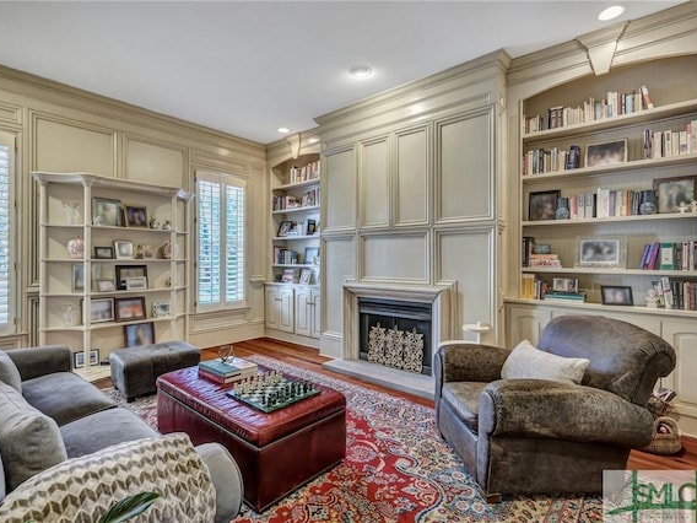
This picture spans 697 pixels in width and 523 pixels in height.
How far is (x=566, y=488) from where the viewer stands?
1910 millimetres

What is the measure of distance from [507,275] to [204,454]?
3.07 meters

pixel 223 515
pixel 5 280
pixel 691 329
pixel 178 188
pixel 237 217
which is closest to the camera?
pixel 223 515

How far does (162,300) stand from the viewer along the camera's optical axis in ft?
14.8

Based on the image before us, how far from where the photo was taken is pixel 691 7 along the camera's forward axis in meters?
2.69

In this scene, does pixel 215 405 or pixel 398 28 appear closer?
pixel 215 405

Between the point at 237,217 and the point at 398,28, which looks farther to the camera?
the point at 237,217

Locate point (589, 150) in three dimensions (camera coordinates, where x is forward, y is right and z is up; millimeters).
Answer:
(3263, 2105, 974)

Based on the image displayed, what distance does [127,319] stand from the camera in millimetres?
4062

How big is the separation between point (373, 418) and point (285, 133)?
4076 mm

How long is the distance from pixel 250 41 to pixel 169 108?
1.96 m

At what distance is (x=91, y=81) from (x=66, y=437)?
11.7 ft

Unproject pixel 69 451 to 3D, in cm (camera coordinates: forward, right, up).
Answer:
(156, -123, -83)

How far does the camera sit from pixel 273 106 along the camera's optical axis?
14.1 feet

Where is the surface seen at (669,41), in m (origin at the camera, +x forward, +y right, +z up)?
(2.81, 2.39, 1.65)

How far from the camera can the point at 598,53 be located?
305 centimetres

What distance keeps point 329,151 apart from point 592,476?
401 centimetres

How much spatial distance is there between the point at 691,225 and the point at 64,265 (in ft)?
18.8

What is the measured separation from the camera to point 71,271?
3.80m

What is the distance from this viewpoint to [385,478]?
2.12 meters

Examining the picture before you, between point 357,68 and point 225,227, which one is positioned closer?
point 357,68

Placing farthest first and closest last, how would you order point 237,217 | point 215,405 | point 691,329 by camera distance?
1. point 237,217
2. point 691,329
3. point 215,405

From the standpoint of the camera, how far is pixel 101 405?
2045mm
